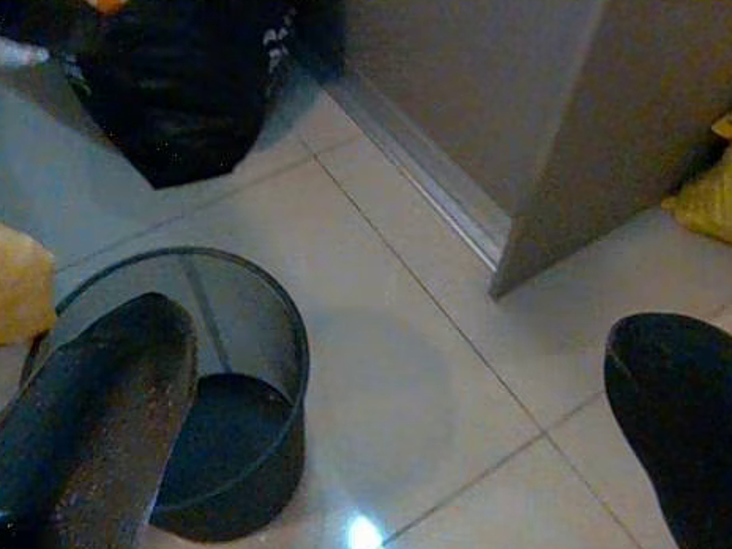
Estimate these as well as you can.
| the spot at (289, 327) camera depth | 61.8 centimetres |
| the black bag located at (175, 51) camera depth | 88.1 centimetres |
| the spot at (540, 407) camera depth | 83.3 centimetres |
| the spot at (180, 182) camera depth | 100.6 centimetres |
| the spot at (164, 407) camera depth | 8.7 centimetres |
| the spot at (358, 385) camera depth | 84.2 centimetres |
